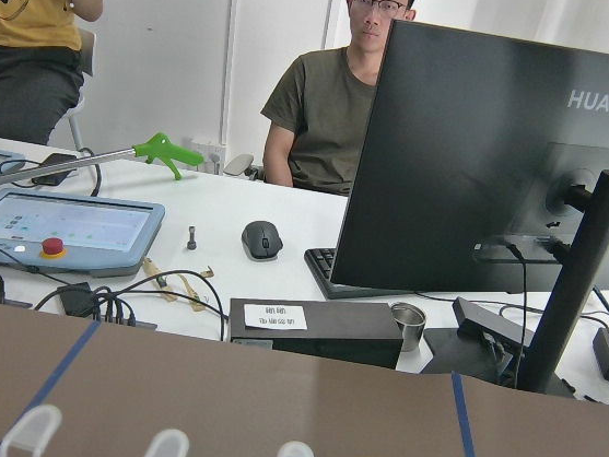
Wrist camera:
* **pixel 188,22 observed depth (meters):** 2.231
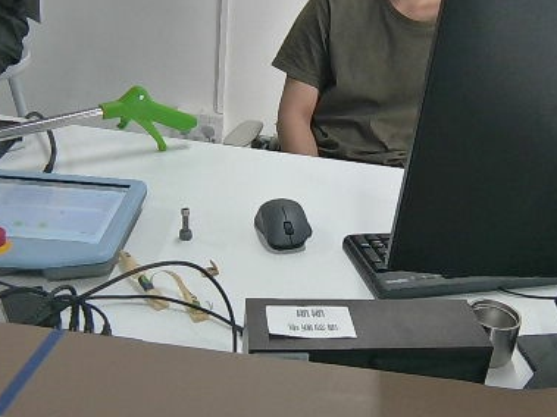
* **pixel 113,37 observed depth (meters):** 2.414
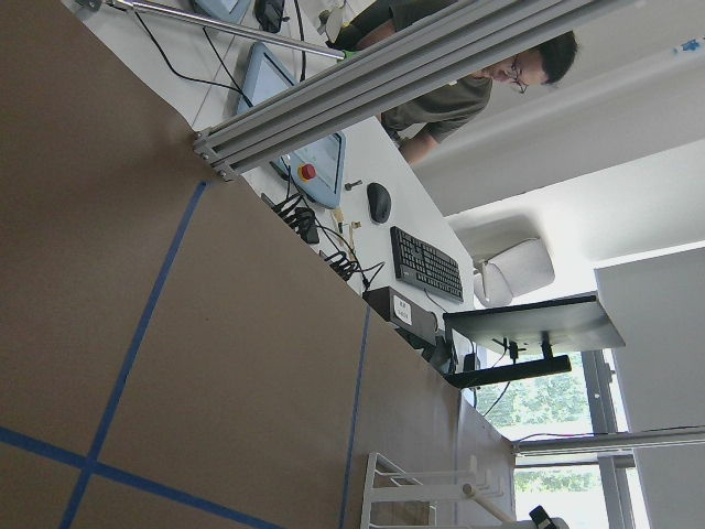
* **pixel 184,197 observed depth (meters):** 0.609
